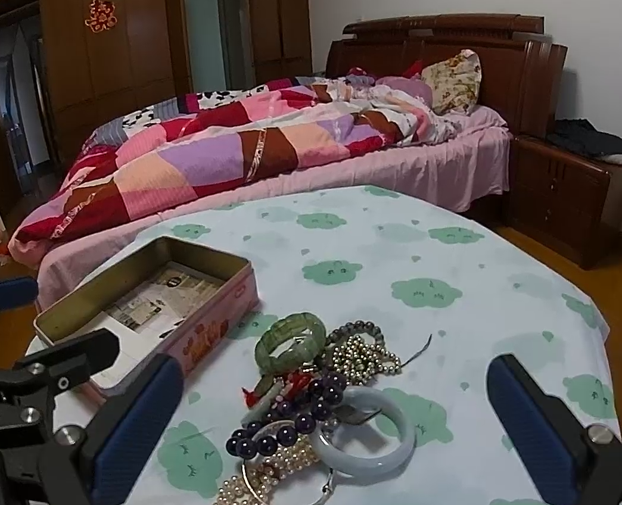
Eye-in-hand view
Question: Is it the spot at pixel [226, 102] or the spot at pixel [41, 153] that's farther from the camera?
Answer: spot at pixel [41, 153]

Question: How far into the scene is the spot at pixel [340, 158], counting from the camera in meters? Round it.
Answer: 1.2

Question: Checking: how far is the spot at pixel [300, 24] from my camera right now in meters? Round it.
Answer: 3.2

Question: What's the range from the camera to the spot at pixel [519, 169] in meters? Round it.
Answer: 1.4

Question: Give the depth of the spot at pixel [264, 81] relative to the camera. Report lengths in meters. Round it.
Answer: 3.3

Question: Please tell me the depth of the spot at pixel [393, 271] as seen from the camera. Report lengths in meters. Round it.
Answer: 0.4

